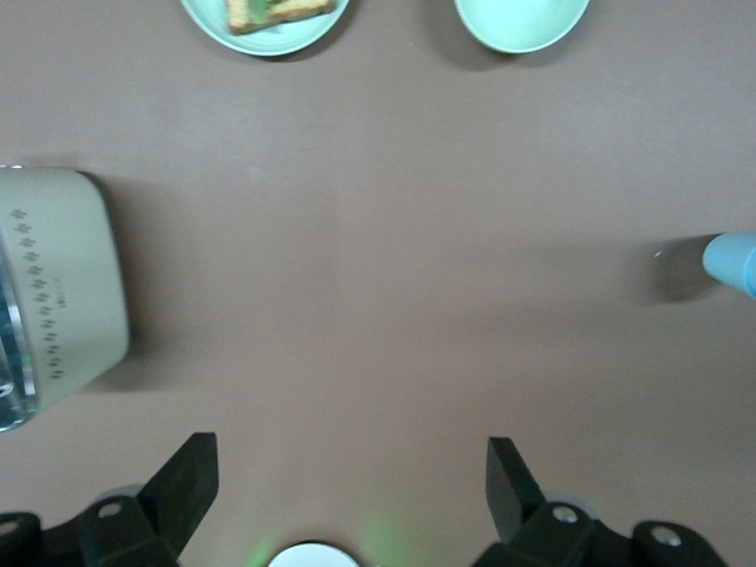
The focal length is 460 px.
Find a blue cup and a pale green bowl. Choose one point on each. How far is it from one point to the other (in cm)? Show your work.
Blue cup: at (730, 253), depth ≈ 49.5 cm
Pale green bowl: at (510, 26), depth ≈ 48.3 cm
Offset across the image ≈ 34.2 cm
Depth offset = 49.5 − 48.3 = 1.2 cm
Straight-line distance = √(offset across the image² + depth offset²) = √(34.2² + 1.2²) = 34.2 cm
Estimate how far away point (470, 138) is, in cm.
52.7
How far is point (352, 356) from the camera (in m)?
0.594
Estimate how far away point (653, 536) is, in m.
0.096
